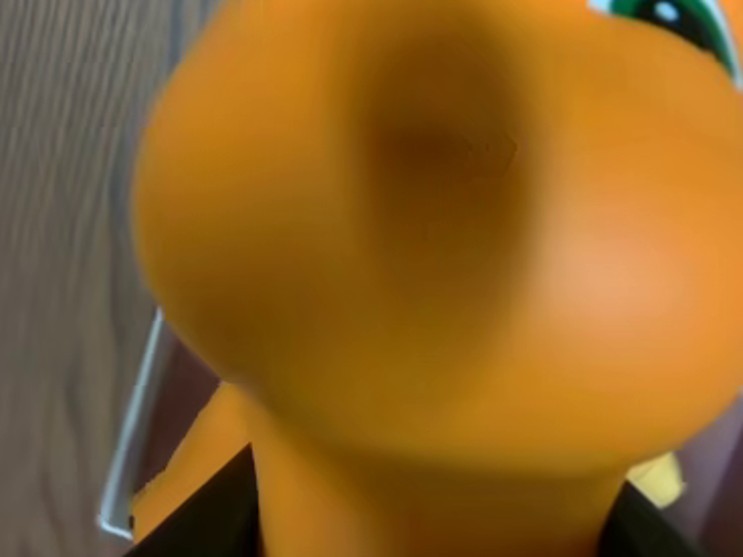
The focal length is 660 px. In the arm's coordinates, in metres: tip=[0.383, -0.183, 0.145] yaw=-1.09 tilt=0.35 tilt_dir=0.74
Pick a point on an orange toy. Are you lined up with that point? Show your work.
Orange toy: at (461, 182)
Going straight down, the gripper lands at: (419, 465)
Error right in the picture ≈ 0.007 m
Error up in the picture ≈ 0.042 m
Picture right, in the arm's axes = (cos(yaw), sin(yaw)) = (cos(-1.09), sin(-1.09)) = (0.462, -0.887)
Picture up, in the arm's axes = (-sin(yaw), cos(yaw)) = (0.887, 0.462)
Move = error right × picture right + error up × picture up = 0.007 × (0.462, -0.887) + 0.042 × (0.887, 0.462) = (0.040, 0.013) m
Goal = tip + move = (0.383, -0.183) + (0.040, 0.013) = (0.423, -0.170) m
Length of the move = √(0.040² + 0.013²) = 0.042 m
Lined up (within 0.02 m)? 0.042 ≥ 0.02, so no
